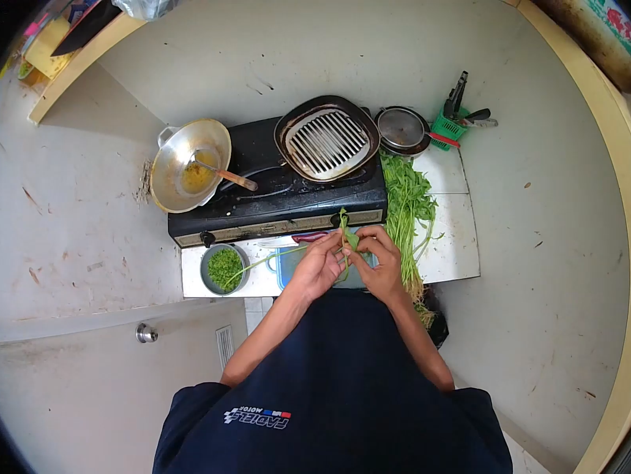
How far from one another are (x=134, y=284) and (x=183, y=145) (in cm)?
46.2

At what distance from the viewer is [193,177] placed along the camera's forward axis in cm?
70.0

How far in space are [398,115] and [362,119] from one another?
0.20m

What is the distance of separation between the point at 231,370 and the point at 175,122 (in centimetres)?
83.6

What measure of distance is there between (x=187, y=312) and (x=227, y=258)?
0.42m

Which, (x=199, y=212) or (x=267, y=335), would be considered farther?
(x=199, y=212)

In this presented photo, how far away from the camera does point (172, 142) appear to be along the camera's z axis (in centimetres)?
65.9

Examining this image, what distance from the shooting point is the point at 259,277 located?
0.78 meters

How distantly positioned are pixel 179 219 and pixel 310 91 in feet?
1.92

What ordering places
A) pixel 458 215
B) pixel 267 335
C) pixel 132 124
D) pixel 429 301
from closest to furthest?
pixel 267 335, pixel 132 124, pixel 458 215, pixel 429 301

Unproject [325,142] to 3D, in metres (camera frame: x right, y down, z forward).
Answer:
(0.027, -0.276, 0.673)

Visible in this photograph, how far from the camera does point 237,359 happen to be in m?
0.40

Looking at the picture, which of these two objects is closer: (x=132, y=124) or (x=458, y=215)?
(x=132, y=124)

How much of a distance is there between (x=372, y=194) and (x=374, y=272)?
323 millimetres

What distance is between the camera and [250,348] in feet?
1.30

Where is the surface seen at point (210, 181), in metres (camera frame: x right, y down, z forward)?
(-0.325, -0.171, 0.687)

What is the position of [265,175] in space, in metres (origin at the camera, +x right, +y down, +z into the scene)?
(-0.150, -0.180, 0.692)

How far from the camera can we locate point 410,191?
73.0cm

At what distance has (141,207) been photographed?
24.27 inches

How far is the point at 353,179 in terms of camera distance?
2.204 ft

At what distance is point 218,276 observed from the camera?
767 millimetres

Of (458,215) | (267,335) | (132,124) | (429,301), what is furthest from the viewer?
(429,301)

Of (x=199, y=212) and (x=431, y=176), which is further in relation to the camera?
(x=431, y=176)
